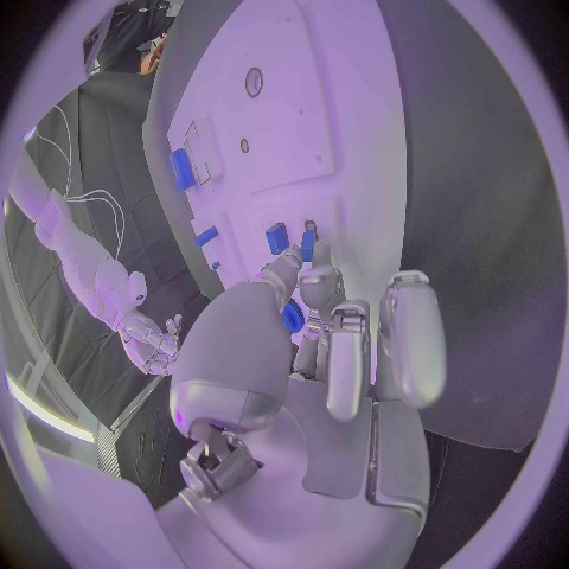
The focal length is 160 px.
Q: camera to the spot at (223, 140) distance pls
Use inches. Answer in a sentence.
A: It's roughly 6.1 inches from the lens.
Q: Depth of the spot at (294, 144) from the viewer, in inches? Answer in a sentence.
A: It's about 4.2 inches away.
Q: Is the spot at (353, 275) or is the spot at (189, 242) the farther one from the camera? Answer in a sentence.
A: The more distant is the spot at (189, 242).
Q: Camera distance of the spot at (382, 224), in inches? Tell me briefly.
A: Around 4.2 inches.
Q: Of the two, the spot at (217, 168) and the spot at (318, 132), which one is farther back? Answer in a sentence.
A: The spot at (217, 168) is the more distant one.
